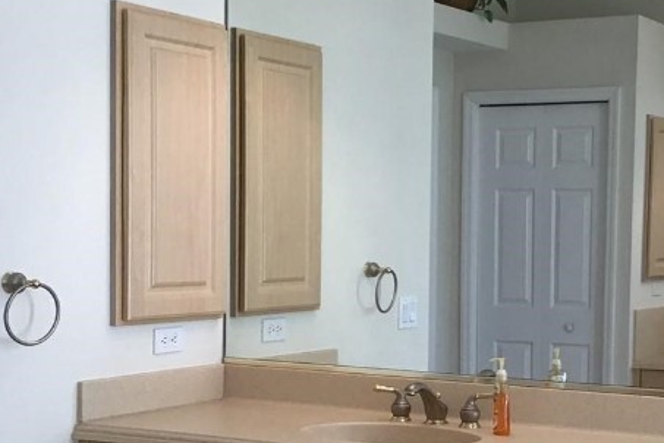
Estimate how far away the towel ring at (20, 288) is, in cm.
314.2
